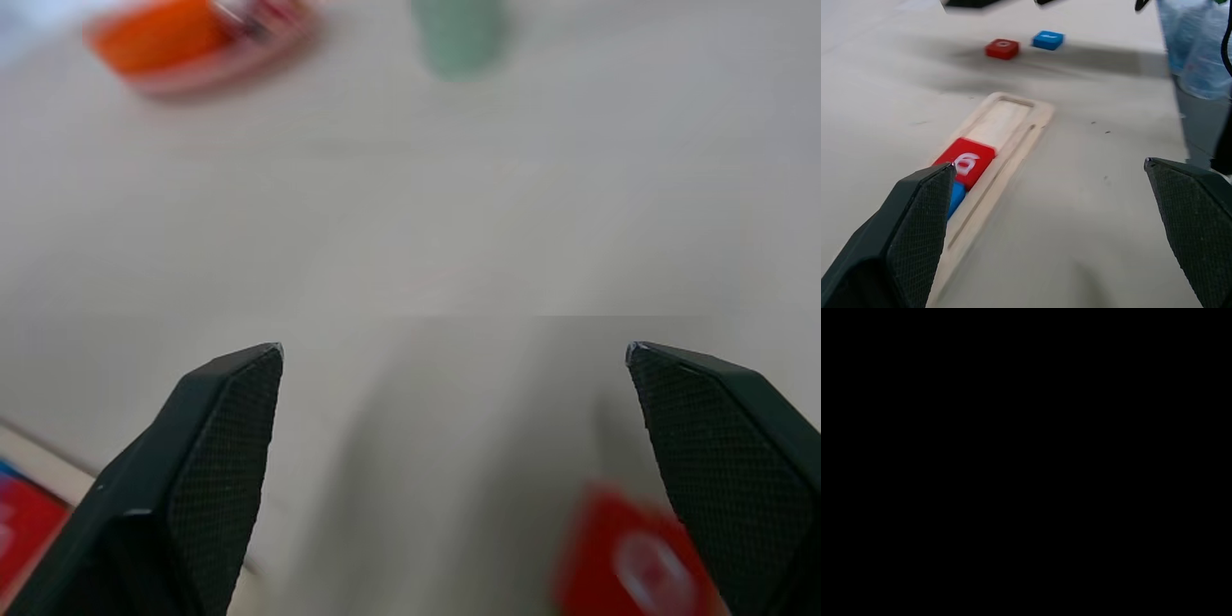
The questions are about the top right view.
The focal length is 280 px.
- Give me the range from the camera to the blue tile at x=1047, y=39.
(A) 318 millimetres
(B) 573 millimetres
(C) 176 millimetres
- (A)
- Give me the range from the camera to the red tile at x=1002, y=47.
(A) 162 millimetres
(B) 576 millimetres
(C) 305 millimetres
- (C)
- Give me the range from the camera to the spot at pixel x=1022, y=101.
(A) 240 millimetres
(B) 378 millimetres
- (A)
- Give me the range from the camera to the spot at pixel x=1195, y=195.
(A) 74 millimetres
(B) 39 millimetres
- (A)
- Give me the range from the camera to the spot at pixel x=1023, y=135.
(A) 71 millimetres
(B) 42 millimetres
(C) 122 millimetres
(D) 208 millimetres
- (D)
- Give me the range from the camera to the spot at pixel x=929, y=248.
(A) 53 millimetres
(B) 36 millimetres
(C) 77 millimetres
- (C)
